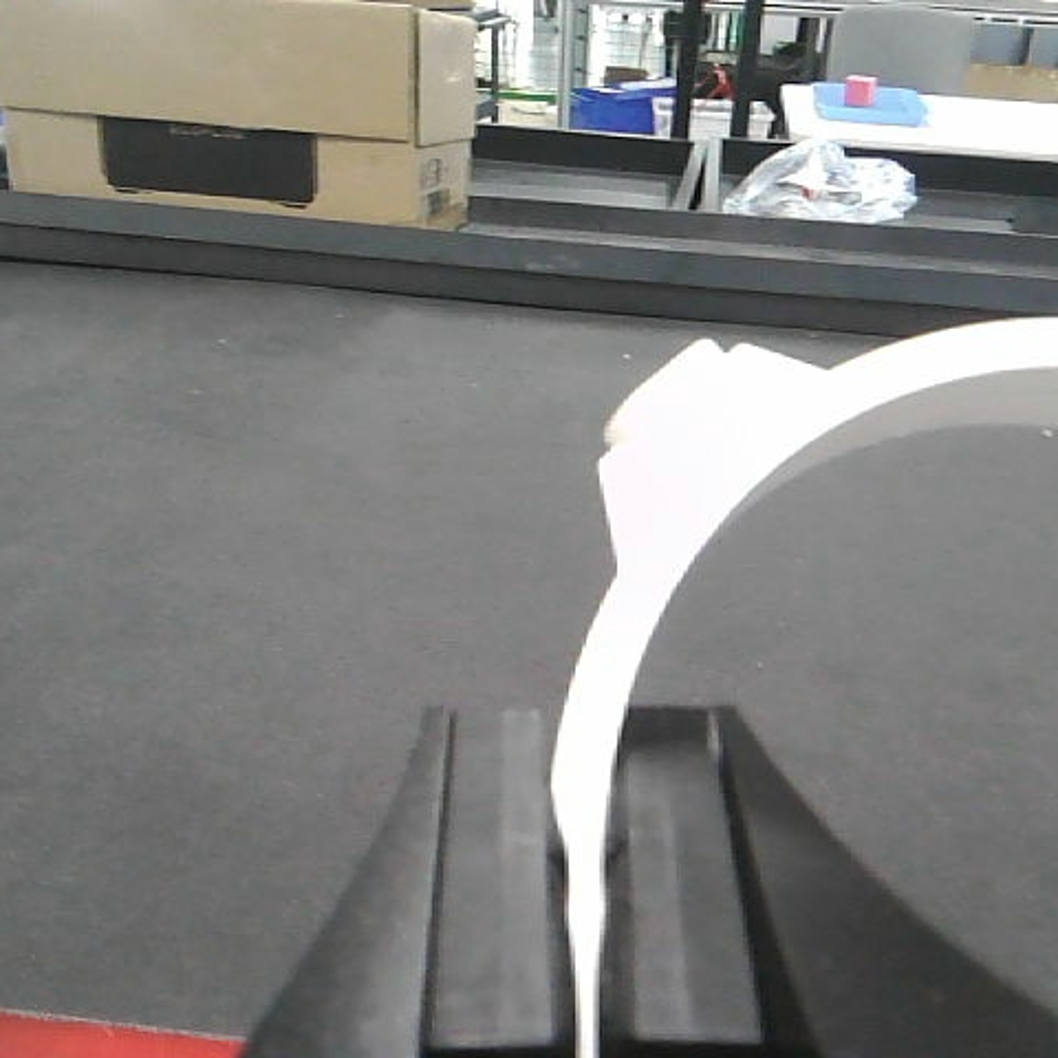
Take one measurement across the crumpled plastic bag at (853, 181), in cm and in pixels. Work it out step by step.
True span ≈ 27.5 cm
Endpoints: (747, 174), (915, 186)
Span in the image = sqrt((915 - 747)^2 + (186 - 174)^2) = 168 px
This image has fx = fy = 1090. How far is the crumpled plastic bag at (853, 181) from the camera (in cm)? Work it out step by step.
Distance = focal length * true span / span in the image = 1090 * 27.5 / 168 = 178.4 cm
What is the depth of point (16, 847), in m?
0.527
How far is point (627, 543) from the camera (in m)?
0.149
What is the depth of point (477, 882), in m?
0.085
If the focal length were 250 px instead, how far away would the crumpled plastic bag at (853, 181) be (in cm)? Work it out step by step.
Distance = focal length * true span / span in the image = 250 * 27.5 / 168 = 40.9 cm
